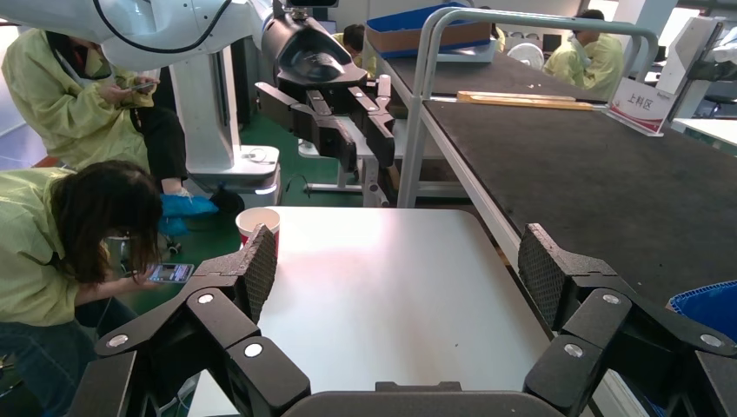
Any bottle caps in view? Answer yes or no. no
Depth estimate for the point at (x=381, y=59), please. 66.2 in
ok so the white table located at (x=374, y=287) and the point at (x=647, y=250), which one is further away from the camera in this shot the white table located at (x=374, y=287)
